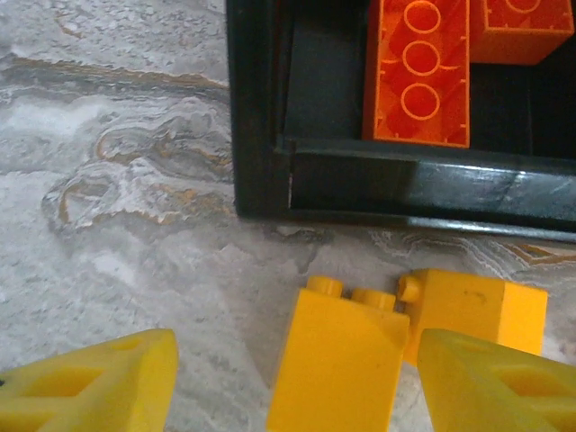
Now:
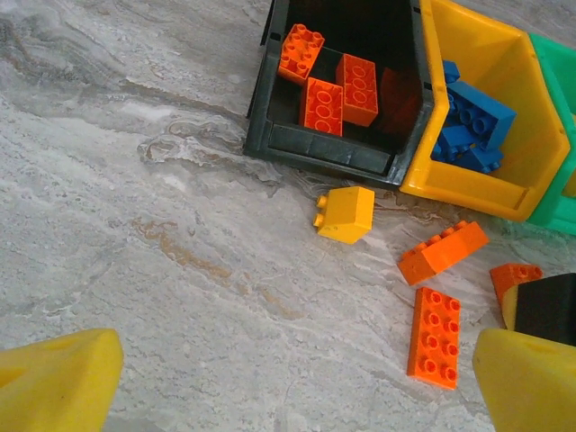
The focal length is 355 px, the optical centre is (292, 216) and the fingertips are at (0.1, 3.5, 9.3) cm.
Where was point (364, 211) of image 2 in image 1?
[519, 341]
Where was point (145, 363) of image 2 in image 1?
out of view
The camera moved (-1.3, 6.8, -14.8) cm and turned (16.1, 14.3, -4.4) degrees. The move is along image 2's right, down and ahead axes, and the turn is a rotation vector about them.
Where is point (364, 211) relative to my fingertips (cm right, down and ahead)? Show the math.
Same point in image 1: (519, 341)
Lens distortion: small
Corrected for the turn = (519, 341) rotated by (-16.1, -14.3, 4.4) degrees = (419, 460)
Parallax in y = 460 − 211 = 249 px
Pixels from centre = 460 − 216 = 244 px
Depth = (focal length × move down − pixels from centre × move ahead) ÷ parallax = (355 × 6.8 − 244 × (-14.8)) ÷ 249 = (2414 − (-3611.2)) ÷ 249 = 6025.2 ÷ 249 = 24.2 cm
Right of the camera = (x − centre x) × depth ÷ focal length = (364 − 292) × 24.2 ÷ 355 = 4.9 cm
Down from the camera = (y − centre y) × depth ÷ focal length = (211 − 216) × 24.2 ÷ 355 = -0.3 cm
Offset = (right, down, depth) − fingertips = (4.9, -0.3, 24.2) − (0.1, 3.5, 9.3) = (4.8, -3.8, 14.9) cm
Would the fingertips close on that exact spot? no
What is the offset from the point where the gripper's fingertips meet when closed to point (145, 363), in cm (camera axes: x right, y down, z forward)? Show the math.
Same point in image 1: out of view, so can't triangulate
Estimated depth ≈ 19.5 cm
Right of the camera ≈ -8.2 cm
Down from the camera ≈ 8.2 cm
Offset = (right, down, depth) − fingertips = (-8.2, 8.2, 19.5) − (0.1, 3.5, 9.3) = (-8.3, 4.7, 10.2) cm
Would the fingertips close on that exact spot? no
